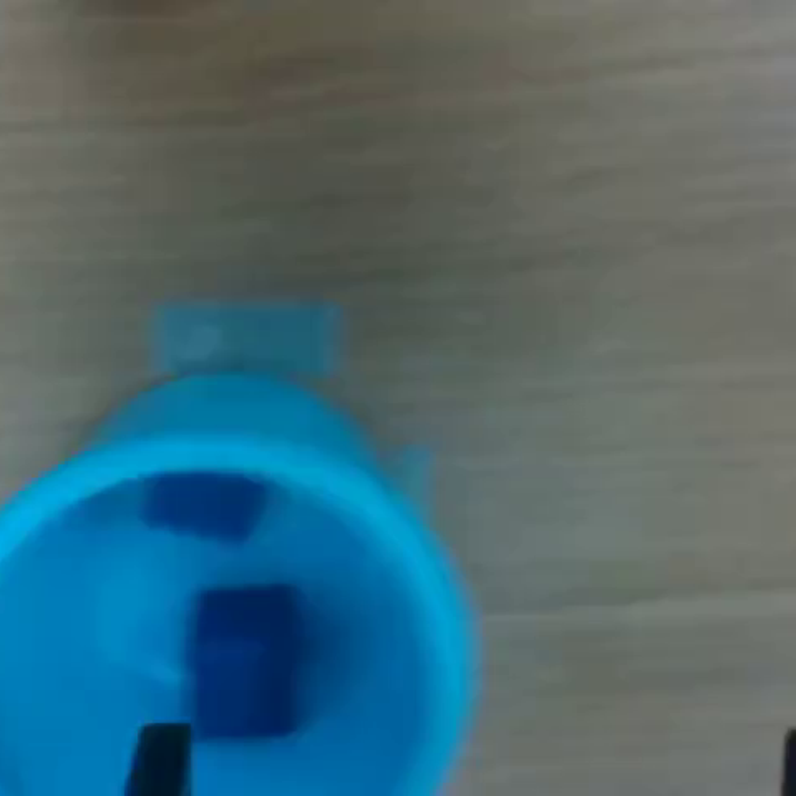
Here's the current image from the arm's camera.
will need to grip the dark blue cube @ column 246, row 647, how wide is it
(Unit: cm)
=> Approximately 2.5 cm.
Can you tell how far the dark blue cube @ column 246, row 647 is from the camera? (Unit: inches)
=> Close to 9.1 in.
